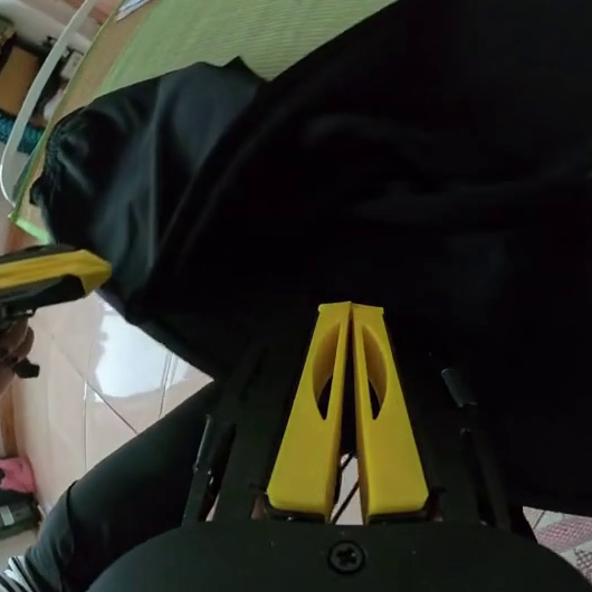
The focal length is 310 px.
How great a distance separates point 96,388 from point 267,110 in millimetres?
1846

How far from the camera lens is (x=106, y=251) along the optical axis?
1.275 ft

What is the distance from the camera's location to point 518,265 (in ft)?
0.57

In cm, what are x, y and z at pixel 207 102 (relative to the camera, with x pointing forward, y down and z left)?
(28.6, -19.6, 9.6)

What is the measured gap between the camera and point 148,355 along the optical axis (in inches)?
50.28

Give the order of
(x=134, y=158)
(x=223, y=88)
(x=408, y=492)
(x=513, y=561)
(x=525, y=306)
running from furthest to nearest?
(x=134, y=158), (x=223, y=88), (x=525, y=306), (x=408, y=492), (x=513, y=561)

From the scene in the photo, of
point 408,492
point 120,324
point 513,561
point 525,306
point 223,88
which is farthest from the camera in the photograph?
point 120,324

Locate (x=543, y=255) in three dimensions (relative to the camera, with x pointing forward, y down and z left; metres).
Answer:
(0.169, -0.031, -0.165)

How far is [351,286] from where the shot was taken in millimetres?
231

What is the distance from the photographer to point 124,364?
138.1 centimetres

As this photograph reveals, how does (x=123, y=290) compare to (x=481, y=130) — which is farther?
(x=123, y=290)

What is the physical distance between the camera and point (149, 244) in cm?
34.0

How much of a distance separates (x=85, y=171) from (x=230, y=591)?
0.55 m

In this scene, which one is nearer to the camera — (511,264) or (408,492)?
(408,492)

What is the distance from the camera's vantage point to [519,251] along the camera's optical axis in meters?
0.17

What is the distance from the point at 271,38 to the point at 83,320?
1.82 m

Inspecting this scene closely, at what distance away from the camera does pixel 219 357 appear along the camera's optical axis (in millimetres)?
286

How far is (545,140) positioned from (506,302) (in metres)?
0.13

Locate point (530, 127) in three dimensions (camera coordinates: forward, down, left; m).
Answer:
(0.175, -0.132, -0.169)

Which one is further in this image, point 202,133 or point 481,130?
point 202,133

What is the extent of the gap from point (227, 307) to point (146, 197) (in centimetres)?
18.4

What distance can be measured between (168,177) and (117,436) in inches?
64.01

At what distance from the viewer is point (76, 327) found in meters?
1.68
